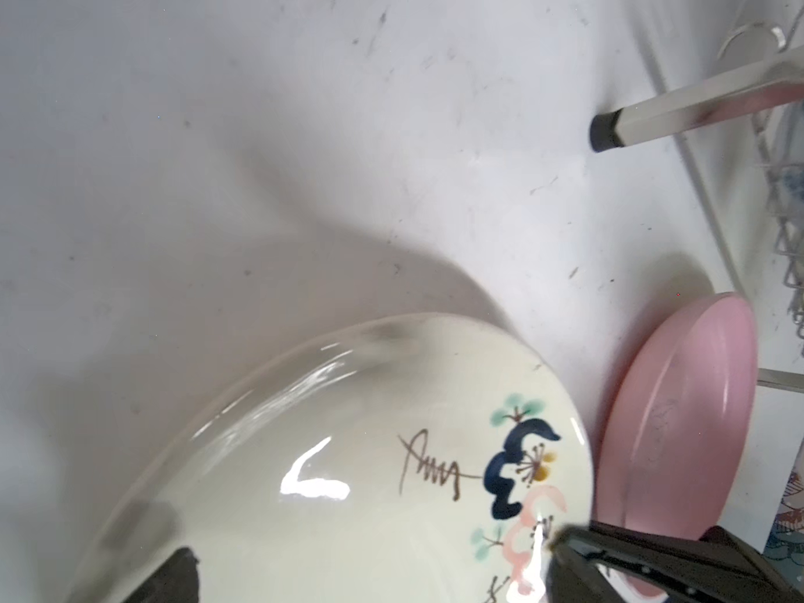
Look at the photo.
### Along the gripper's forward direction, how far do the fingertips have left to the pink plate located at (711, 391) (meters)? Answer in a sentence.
For the fingertips to be even with the pink plate located at (711, 391), the arm must advance 0.191 meters.

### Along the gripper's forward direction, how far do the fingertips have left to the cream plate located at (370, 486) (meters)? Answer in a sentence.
For the fingertips to be even with the cream plate located at (370, 486), the arm must advance 0.042 meters.

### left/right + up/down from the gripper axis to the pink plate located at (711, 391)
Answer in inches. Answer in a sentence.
It's 10.6 inches to the right and 3.2 inches down in the gripper's frame.

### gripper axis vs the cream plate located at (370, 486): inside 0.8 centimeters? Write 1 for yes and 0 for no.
0

